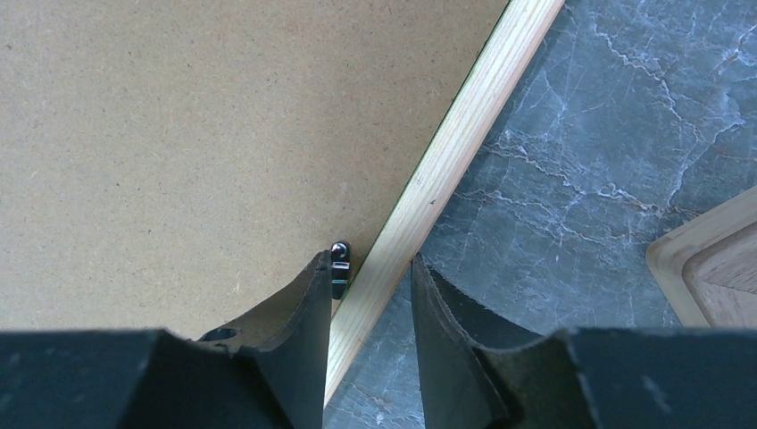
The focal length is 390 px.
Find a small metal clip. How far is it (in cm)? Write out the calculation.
Pixel: (340, 248)
Endpoints: (340, 241), (340, 298)
Size in the image = 298 - 241 = 57 px
True size: about 2.3 cm
Depth = focal length * true size / size in the image = 390 * 2.3 / 57 = 15.7 cm
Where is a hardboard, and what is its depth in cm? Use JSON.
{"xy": [219, 124], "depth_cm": 14.8}
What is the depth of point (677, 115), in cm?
14.5
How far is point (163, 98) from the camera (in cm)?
14.7
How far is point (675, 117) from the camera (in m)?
0.145
